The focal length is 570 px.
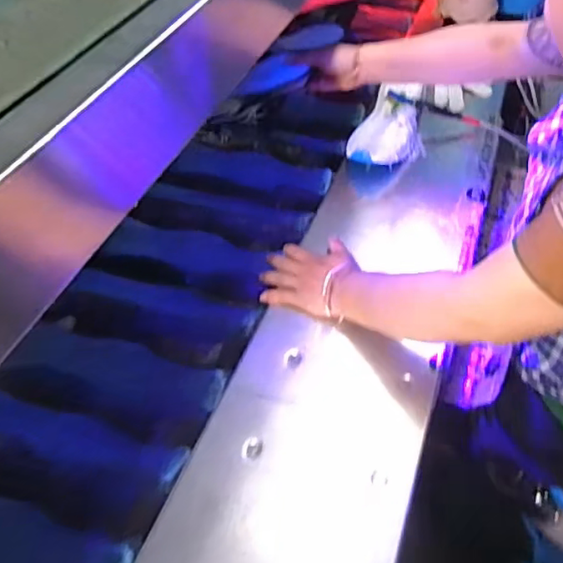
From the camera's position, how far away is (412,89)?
988mm

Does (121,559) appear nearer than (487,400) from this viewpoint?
Yes

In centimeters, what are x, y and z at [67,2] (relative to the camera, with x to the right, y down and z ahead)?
(-18.0, -24.7, 51.1)

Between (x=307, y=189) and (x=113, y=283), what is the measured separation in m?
0.381

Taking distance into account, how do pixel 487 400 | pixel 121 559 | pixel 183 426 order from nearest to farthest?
pixel 121 559
pixel 487 400
pixel 183 426

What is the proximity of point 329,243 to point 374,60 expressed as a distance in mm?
282

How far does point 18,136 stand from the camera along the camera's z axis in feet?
1.242

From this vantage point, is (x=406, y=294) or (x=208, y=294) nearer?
(x=406, y=294)

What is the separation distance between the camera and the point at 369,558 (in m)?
0.608

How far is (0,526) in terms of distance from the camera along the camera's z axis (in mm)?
806

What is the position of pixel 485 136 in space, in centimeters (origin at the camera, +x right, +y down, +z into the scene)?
(36.1, -25.6, 92.6)

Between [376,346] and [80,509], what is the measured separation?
1.323 ft

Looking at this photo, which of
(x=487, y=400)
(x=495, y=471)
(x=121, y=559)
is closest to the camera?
(x=121, y=559)

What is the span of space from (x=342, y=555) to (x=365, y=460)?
3.49 inches

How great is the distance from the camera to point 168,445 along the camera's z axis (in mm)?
861

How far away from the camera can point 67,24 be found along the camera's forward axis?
0.486m

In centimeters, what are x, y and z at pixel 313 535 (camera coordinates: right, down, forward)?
(4.4, 23.8, 63.5)

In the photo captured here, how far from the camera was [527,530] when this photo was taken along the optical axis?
109.7cm

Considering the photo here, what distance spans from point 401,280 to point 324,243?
23.5 centimetres

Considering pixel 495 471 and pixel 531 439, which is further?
pixel 495 471

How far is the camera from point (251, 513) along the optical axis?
0.657 metres

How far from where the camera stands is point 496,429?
0.767m

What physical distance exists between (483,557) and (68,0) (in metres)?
1.138
